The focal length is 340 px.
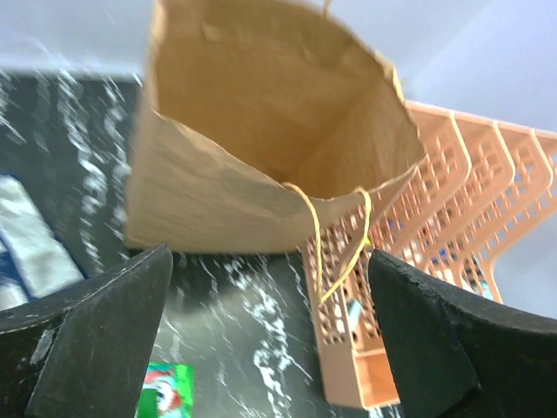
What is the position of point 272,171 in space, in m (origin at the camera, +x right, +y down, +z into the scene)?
(0.001, -0.061, 0.535)

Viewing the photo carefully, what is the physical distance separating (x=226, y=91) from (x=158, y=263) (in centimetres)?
30.2

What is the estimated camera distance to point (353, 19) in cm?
66.4

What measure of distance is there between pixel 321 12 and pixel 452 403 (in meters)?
0.350

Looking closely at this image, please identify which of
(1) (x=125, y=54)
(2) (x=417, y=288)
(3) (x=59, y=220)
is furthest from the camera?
(1) (x=125, y=54)

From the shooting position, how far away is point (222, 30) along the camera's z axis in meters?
0.327

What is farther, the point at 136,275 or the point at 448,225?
the point at 448,225

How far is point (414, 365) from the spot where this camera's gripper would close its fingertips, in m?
0.071

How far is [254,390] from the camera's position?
1.501ft

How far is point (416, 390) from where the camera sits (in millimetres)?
98

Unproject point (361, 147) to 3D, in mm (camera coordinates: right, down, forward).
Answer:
(105, -75, 400)

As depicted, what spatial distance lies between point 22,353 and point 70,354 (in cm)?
1.6

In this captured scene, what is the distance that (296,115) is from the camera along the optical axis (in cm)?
43.4

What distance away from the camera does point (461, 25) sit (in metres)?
0.759

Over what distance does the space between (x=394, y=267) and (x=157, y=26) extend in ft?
0.839

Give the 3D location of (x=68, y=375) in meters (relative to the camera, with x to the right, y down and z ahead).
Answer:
(-0.045, 0.037, 0.075)

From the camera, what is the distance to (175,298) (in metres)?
0.466

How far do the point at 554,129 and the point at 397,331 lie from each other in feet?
2.436

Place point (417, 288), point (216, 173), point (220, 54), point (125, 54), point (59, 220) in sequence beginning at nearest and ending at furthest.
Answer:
point (417, 288) → point (216, 173) → point (220, 54) → point (59, 220) → point (125, 54)

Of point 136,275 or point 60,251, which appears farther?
point 60,251

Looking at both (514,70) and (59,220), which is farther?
(514,70)

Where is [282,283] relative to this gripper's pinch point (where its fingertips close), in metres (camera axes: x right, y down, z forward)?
(0.018, 0.094, 0.387)

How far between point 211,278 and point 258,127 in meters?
0.224

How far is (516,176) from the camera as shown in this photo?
0.489 metres

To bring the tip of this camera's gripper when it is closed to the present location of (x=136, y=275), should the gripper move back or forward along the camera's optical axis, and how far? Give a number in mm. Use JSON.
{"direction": "back", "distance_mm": 38}

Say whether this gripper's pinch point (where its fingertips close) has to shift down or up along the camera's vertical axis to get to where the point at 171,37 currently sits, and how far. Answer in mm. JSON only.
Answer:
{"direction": "up", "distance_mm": 182}

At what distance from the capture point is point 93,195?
0.478 m
